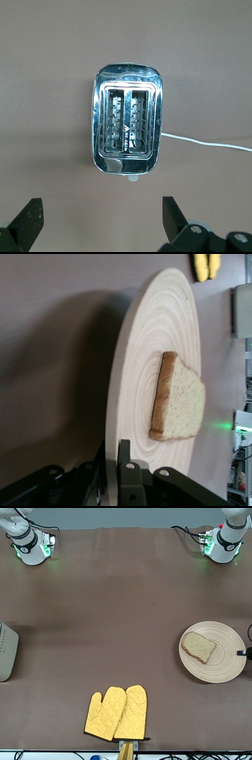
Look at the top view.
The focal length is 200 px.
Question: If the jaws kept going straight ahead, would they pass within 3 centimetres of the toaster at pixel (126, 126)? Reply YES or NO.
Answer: NO

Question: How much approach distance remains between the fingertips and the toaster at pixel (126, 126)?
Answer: About 28.4 centimetres, forward only.

